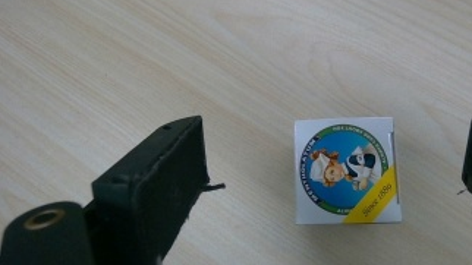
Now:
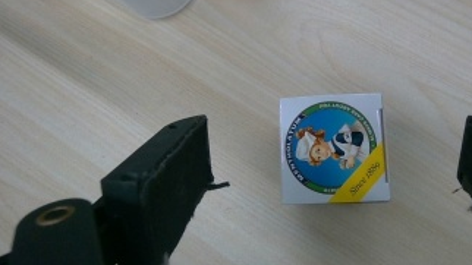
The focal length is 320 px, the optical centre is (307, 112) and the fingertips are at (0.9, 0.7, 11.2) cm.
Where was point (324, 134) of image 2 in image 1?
[338, 156]
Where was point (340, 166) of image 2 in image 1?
[353, 187]
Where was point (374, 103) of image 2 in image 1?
[386, 126]
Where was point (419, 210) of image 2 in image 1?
[427, 230]
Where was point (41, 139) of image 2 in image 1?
[55, 154]
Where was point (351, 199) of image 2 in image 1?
[363, 220]
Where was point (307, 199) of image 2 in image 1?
[320, 220]
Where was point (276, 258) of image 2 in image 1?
out of view
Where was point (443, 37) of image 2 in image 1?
[448, 61]
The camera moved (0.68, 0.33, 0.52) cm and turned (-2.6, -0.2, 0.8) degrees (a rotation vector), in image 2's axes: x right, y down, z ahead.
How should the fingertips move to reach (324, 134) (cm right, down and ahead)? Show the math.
Match in image 1: (338, 156)
Lens distortion: small
Corrected for the turn = (338, 156) rotated by (2.6, 0.2, -0.8) degrees = (339, 141)
Disparity in x = 339 − 324 = 15 px
Pixels from centre = 339 − 307 = 32 px
Depth = (focal length × move right − pixels from centre × move ahead) ÷ disparity = (320 × 0.68 − 32 × 0.52) ÷ 15 = (217.6 − 16.64) ÷ 15 = 200.96 ÷ 15 = 13.4 cm
Right of the camera = (x − centre x) × depth ÷ focal length = (324 − 307) × 13.4 ÷ 320 = 0.7 cm
Down from the camera = (y − centre y) × depth ÷ focal length = (134 − 112) × 13.4 ÷ 320 = 0.9 cm
Offset = (right, down, depth) − fingertips = (0.7, 0.9, 13.4) − (0.9, 0.7, 11.2) = (-0.2, 0.2, 2.2) cm
If I closed now, would that point be between the fingertips? no
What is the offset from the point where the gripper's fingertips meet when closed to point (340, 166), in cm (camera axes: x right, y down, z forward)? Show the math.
Match in image 1: (353, 187)
Lens distortion: small
Corrected for the turn = (353, 187) rotated by (2.6, 0.2, -0.8) degrees = (355, 171)
Disparity in x = 355 − 340 = 15 px
Pixels from centre = 355 − 307 = 48 px
Depth = (focal length × move right − pixels from centre × move ahead) ÷ disparity = (320 × 0.68 − 48 × 0.52) ÷ 15 = (217.6 − 24.96) ÷ 15 = 192.64 ÷ 15 = 12.8 cm
Right of the camera = (x − centre x) × depth ÷ focal length = (340 − 307) × 12.8 ÷ 320 = 1.3 cm
Down from the camera = (y − centre y) × depth ÷ focal length = (166 − 112) × 12.8 ÷ 320 = 2.2 cm
Offset = (right, down, depth) − fingertips = (1.3, 2.2, 12.8) − (0.9, 0.7, 11.2) = (0.4, 1.5, 1.6) cm
If I closed now, would that point be between the fingertips? no
